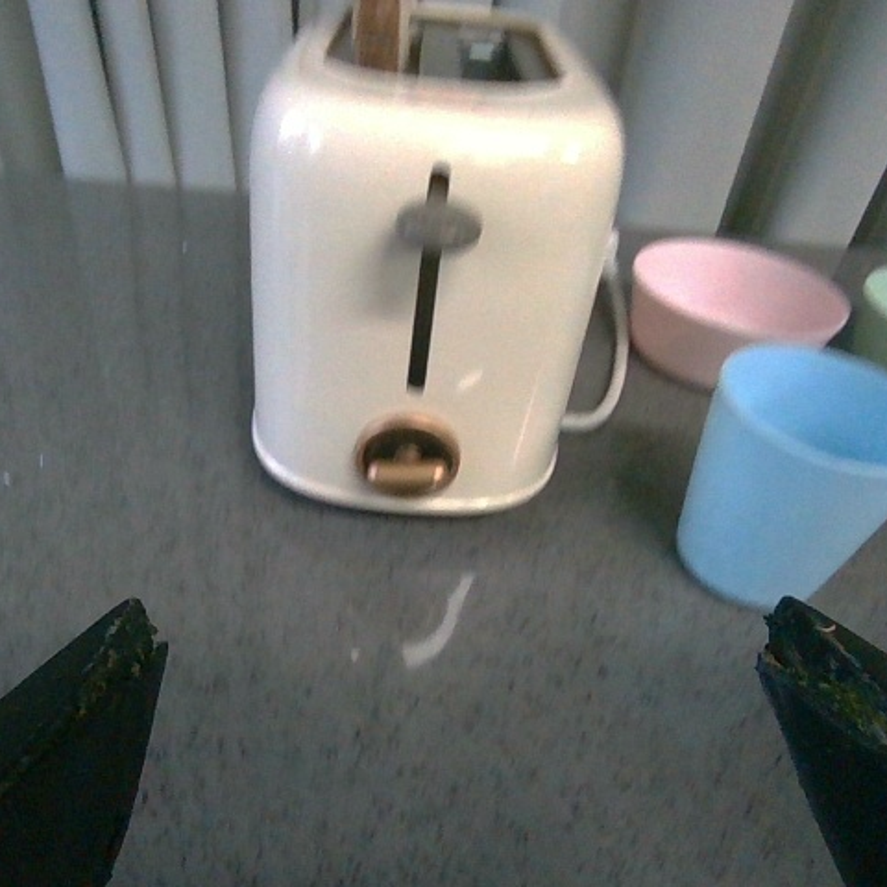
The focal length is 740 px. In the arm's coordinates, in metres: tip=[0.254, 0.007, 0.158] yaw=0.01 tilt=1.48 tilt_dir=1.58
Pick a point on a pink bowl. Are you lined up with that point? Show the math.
Pink bowl: pixel (712, 296)
Spot straight below the gripper: below the picture
Error right in the picture ≈ 0.210 m
Error up in the picture ≈ 0.370 m
Picture right, in the arm's axes = (cos(yaw), sin(yaw)) = (cos(0.01), sin(0.01)) = (1.000, 0.010)
Picture up, in the arm's axes = (-sin(yaw), cos(yaw)) = (-0.010, 1.000)
Move = error right × picture right + error up × picture up = 0.210 × (1.000, 0.010) + 0.370 × (-0.010, 1.000) = (0.206, 0.372) m
New position = tip + move = (0.254, 0.007) + (0.206, 0.372) = (0.460, 0.379) m
Distance to move = √(0.206² + 0.372²) = 0.425 m
Lined up (within 0.02 m)? 0.425 ≥ 0.02, so no
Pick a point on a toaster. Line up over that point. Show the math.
Toaster: pixel (433, 202)
Spot straight below the gripper: below the picture
Error right in the picture ≈ 0.003 m
Error up in the picture ≈ 0.146 m
Picture right, in the arm's axes = (cos(yaw), sin(yaw)) = (cos(0.01), sin(0.01)) = (1.000, 0.010)
Picture up, in the arm's axes = (-sin(yaw), cos(yaw)) = (-0.010, 1.000)
Move = error right × picture right + error up × picture up = 0.003 × (1.000, 0.010) + 0.146 × (-0.010, 1.000) = (0.002, 0.146) m
New position = tip + move = (0.254, 0.007) + (0.002, 0.146) = (0.256, 0.153) m
Distance to move = √(0.002² + 0.146²) = 0.146 m
Lined up before the move (within 0.02 m)? 0.146 ≥ 0.02, so no
